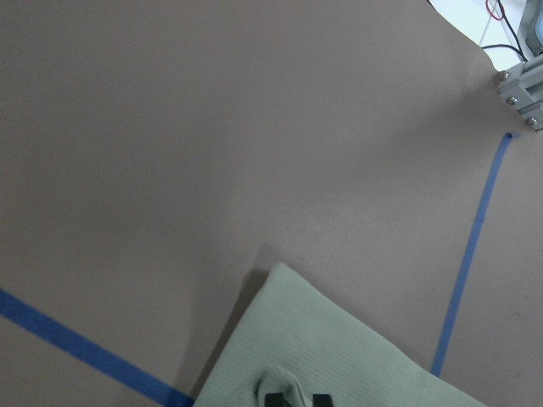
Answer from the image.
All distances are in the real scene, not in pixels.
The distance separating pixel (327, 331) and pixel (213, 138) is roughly 0.149 m.
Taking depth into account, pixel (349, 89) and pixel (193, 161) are 0.148 m apart.
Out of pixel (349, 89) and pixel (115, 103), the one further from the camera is pixel (349, 89).
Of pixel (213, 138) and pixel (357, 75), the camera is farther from pixel (357, 75).
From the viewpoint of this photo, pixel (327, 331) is 0.265 m away.
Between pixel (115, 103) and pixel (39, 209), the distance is 0.076 m.
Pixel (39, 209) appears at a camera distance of 0.208 m.
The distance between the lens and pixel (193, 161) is 0.250 m.
